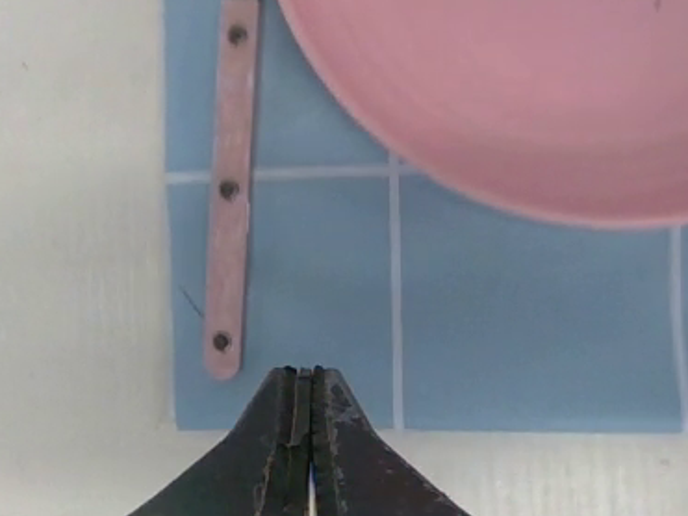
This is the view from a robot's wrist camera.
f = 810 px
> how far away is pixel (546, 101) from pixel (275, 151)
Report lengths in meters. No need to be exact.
approx. 0.08 meters
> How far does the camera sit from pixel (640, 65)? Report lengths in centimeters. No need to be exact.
approx. 23 centimeters
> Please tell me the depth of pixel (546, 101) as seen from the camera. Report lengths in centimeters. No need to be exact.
approx. 23 centimeters
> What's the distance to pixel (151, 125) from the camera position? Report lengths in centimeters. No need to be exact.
approx. 26 centimeters
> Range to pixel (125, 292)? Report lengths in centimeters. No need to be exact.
approx. 26 centimeters
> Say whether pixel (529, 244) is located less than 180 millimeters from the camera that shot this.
no
